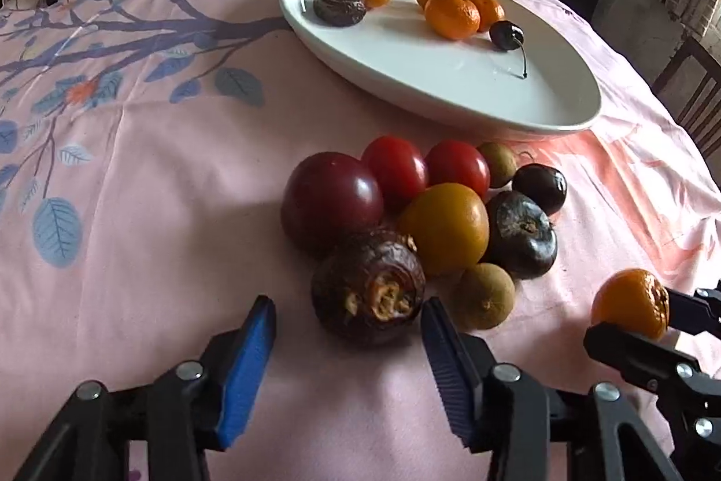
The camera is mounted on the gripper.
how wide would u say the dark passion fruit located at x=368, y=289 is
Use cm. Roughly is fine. 4
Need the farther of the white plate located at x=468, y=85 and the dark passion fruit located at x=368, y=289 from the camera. white plate
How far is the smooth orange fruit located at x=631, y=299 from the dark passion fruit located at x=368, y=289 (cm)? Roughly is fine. 11
